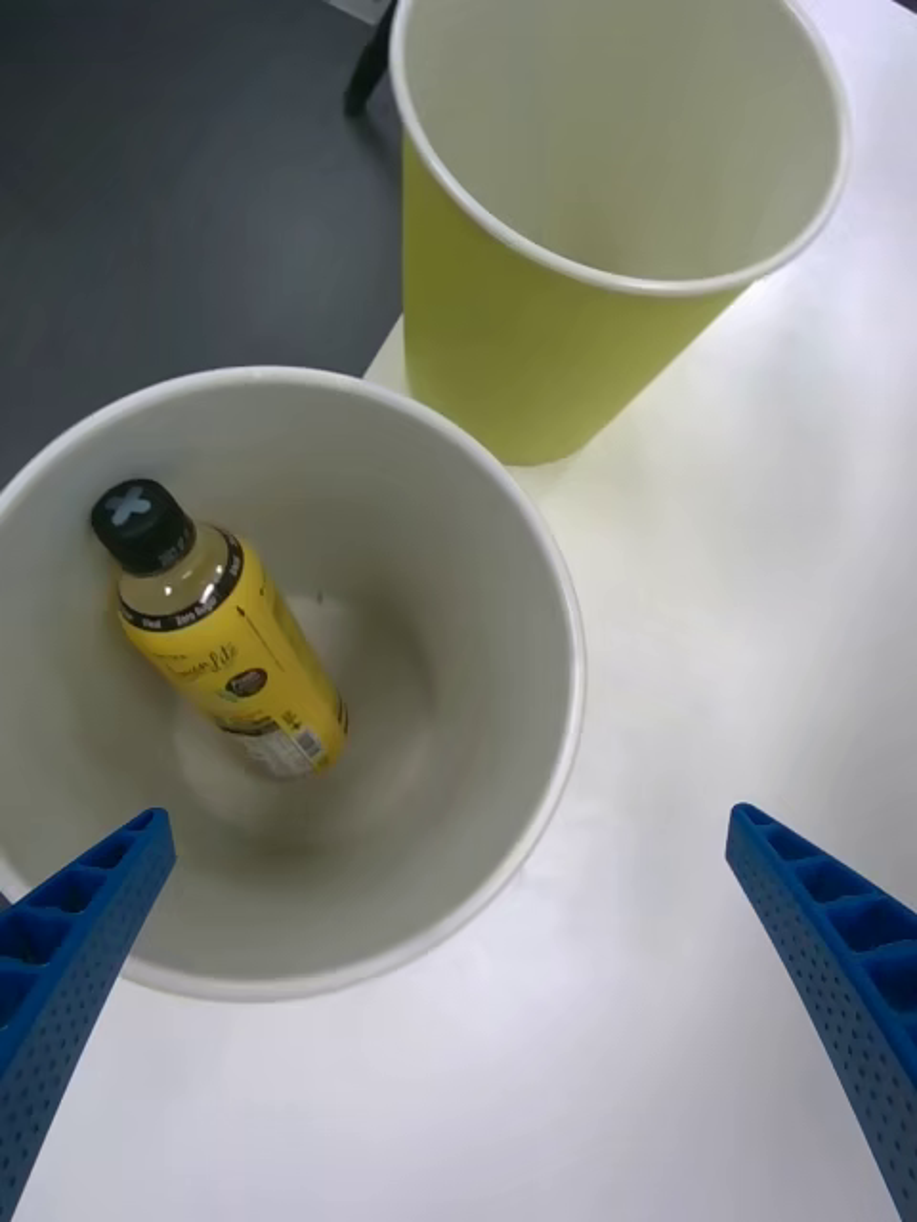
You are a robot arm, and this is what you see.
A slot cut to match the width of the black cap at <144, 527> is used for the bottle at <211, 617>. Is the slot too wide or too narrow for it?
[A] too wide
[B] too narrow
B
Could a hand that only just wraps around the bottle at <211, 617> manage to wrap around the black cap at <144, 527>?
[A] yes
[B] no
A
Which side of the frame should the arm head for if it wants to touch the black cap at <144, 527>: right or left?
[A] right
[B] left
B
